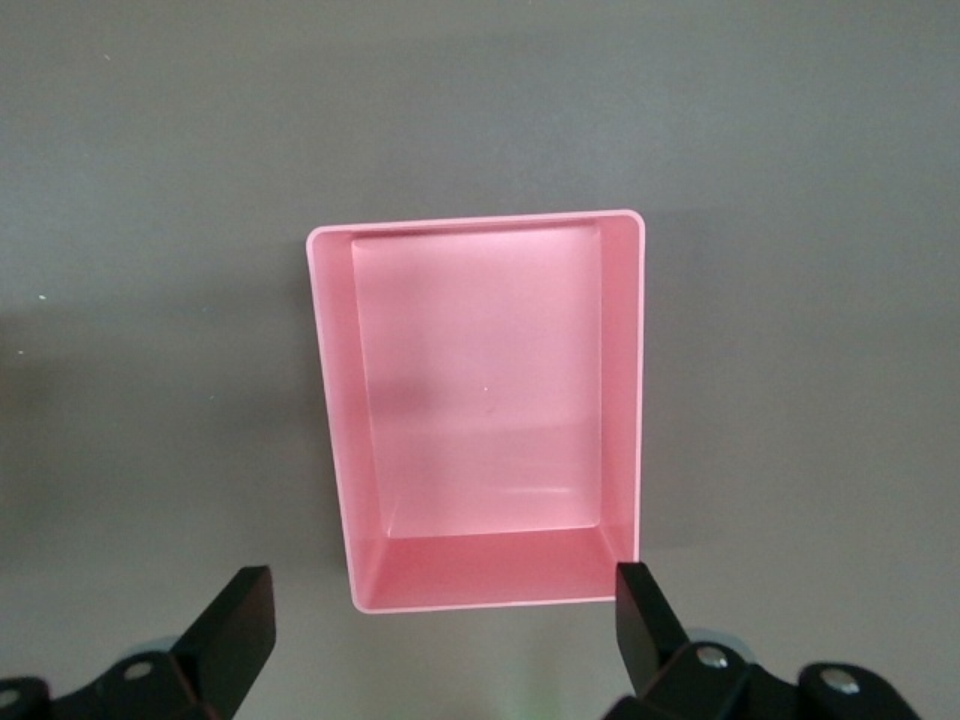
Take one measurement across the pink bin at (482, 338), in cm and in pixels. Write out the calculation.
Real span ≈ 24.3 cm
Edge pixels: (331, 420), (641, 403)
Span in pixels = √((641 - 331)² + (420 - 403)²) = 310 px
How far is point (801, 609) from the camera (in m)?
0.61
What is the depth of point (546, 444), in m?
0.56
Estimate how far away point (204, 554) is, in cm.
58.9
